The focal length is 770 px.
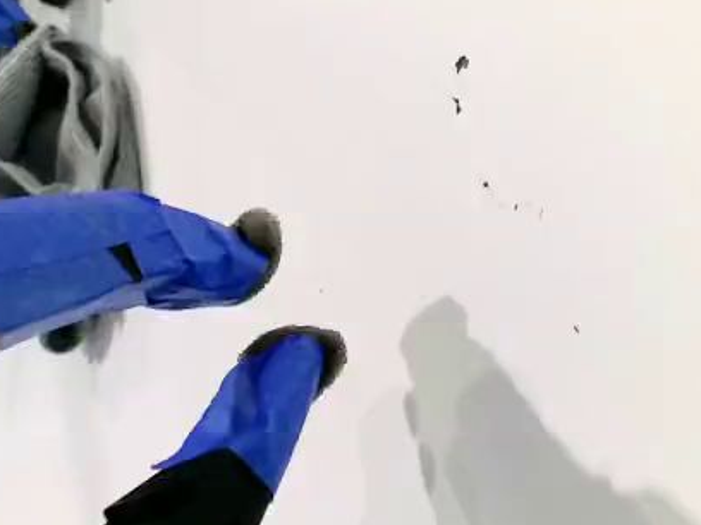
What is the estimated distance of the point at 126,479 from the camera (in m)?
0.286

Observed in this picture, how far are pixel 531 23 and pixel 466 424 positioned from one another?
73 millimetres

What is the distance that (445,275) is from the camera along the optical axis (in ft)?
0.492

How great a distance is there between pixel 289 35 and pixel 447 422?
13.0cm

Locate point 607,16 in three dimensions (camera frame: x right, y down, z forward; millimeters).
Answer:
(41, -39, 123)

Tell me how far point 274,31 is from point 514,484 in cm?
15.9

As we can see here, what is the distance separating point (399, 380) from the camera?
0.519 ft

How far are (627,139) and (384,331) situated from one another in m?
0.068

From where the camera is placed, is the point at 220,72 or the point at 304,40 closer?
the point at 304,40

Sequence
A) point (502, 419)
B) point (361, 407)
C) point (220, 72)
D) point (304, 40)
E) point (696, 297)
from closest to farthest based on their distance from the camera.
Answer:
1. point (696, 297)
2. point (502, 419)
3. point (361, 407)
4. point (304, 40)
5. point (220, 72)

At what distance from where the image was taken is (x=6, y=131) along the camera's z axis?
397mm

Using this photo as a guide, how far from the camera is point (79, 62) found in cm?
40.0

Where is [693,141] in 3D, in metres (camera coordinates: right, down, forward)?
(0.047, -0.017, 0.107)

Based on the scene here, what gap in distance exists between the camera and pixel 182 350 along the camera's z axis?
0.260 m

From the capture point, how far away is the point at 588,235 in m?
0.121

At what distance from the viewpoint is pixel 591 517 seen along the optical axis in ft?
0.374

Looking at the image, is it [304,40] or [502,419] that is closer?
[502,419]

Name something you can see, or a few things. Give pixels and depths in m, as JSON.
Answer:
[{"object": "towel", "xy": [36, 112], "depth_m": 0.416}]
